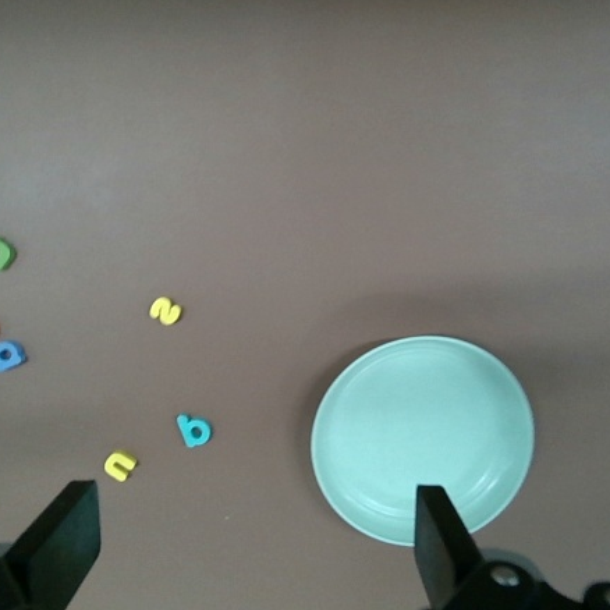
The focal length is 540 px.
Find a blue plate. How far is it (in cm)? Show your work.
Location: (425, 410)
Endpoints: (314, 462), (531, 414)
Span in the image = √((531 − 314)² + (462 − 414)²) = 222 px
Real span ≈ 19.8 cm
Distance from the camera = focal length × real span / span in the image = 540 × 19.8 / 222 = 48.2 cm
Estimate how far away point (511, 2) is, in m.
0.449
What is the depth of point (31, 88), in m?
0.457
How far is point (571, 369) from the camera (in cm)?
49.3
